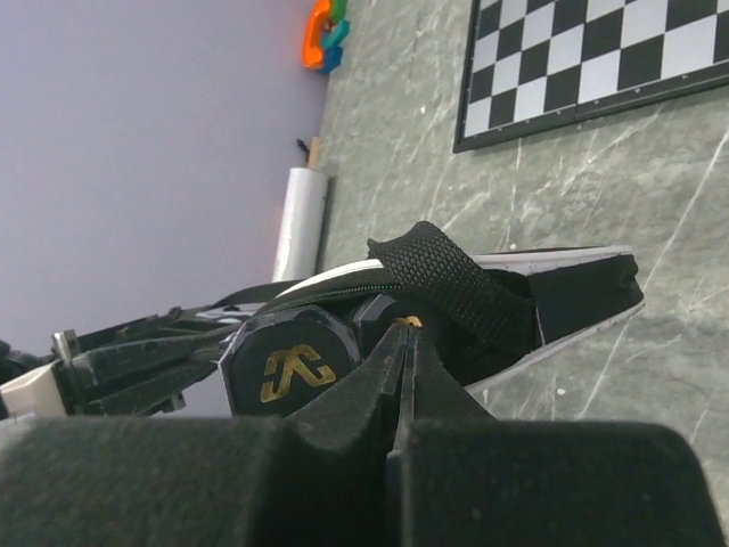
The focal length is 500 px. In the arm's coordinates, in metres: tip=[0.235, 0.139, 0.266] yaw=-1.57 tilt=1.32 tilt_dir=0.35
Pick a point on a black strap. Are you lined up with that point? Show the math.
Black strap: at (427, 262)
Going straight down, the gripper lands at: (473, 340)
Gap right in the picture ≈ 0.003 m
Gap up in the picture ≈ 0.022 m
Picture right, in the arm's axes = (cos(yaw), sin(yaw)) = (cos(-1.57), sin(-1.57)) = (0.001, -1.000)
Picture up, in the arm's axes = (-sin(yaw), cos(yaw)) = (1.000, 0.001)
Move = gap right * picture right + gap up * picture up = 0.003 * (0.001, -1.000) + 0.022 * (1.000, 0.001) = (0.022, -0.003) m
Target = tip + move = (0.235, 0.139) + (0.022, -0.003) = (0.257, 0.136) m
Distance to move = sqrt(0.022^2 + (-0.003)^2) = 0.022 m
Lined up (within 0.02 m)? 0.022 >= 0.02, so no
